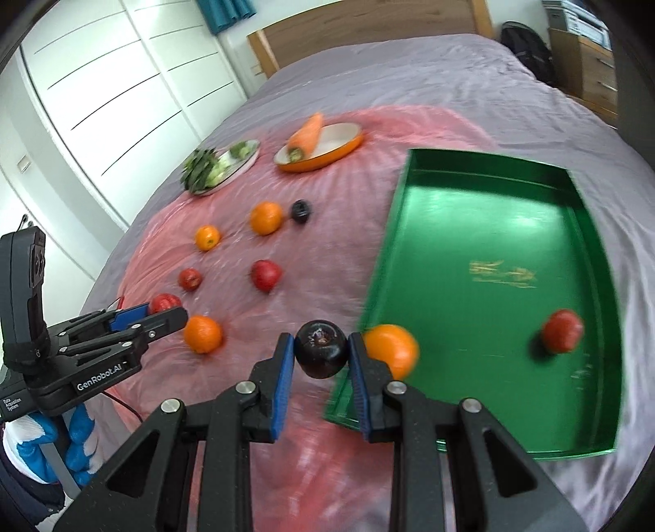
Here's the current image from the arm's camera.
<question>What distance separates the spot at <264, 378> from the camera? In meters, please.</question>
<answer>around 0.086 meters</answer>
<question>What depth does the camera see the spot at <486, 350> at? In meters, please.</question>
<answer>around 0.148 meters</answer>
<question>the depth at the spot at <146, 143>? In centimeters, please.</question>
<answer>around 91.8 centimeters</answer>
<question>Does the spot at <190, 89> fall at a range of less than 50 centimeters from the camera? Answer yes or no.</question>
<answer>no</answer>
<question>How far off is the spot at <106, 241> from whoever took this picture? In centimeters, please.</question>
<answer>around 113.2 centimeters</answer>
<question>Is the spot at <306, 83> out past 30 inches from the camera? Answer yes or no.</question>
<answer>yes</answer>
